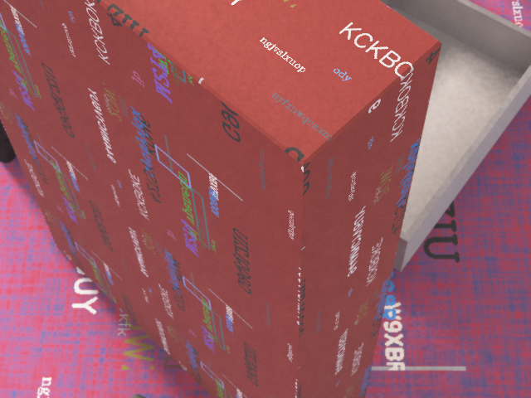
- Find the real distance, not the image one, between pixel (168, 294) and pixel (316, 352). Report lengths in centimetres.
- Around 9.6 centimeters
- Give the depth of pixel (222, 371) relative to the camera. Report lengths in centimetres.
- Around 46.0 centimeters
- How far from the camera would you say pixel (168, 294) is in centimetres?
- Around 43.9 centimeters
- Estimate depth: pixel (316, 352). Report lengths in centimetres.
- Around 37.0 centimeters
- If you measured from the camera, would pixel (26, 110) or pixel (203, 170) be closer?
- Pixel (203, 170)
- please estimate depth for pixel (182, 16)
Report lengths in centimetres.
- Around 26.5 centimeters
